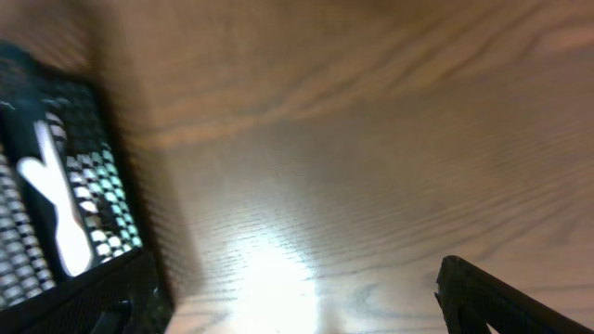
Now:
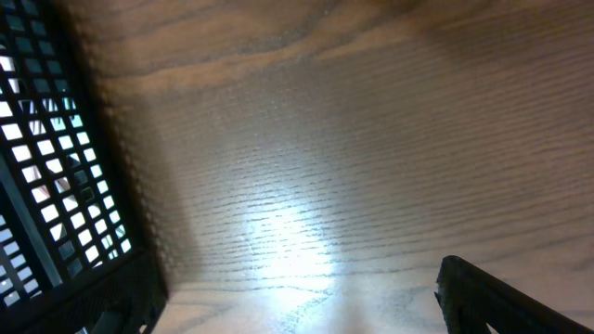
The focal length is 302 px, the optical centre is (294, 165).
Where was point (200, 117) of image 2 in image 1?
[203, 162]
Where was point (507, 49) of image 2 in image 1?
[411, 111]
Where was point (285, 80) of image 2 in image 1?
[265, 134]
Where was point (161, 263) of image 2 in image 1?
[168, 279]
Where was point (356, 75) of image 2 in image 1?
[315, 130]
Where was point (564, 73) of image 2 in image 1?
[448, 125]
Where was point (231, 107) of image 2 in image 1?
[227, 154]
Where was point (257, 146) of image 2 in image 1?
[246, 181]
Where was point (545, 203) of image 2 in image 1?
[451, 213]
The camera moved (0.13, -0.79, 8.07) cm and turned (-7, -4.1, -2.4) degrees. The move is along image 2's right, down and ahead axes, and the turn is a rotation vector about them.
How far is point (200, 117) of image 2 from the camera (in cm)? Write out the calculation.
Same point in image 1: (203, 162)
Lens distortion: small
With the camera's turn undone = (203, 162) rotated by (7, 4.1, 2.4) degrees = (226, 122)
Parallax in x = 226 - 200 = 26 px
Pixels from centre = 226 - 294 = -68 px
Depth = (focal length * move right - pixels from centre * move ahead) / parallax = (302 * 0.13 - (-68) * 8.07) / 26 = (39.26 - (-548.76)) / 26 = 588.02 / 26 = 22.6 cm
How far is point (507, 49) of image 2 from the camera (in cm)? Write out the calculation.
Same point in image 1: (411, 111)
Lens distortion: small
With the camera's turn undone = (411, 111) rotated by (7, 4.1, 2.4) degrees = (444, 75)
Parallax in x = 444 - 507 = -63 px
Pixels from centre = 444 - 294 = 150 px
Depth = (focal length * move right - pixels from centre * move ahead) / parallax = (302 * 0.13 - 150 * 8.07) / (-63) = (39.26 - 1210.5) / (-63) = -1171.24 / (-63) = 18.6 cm
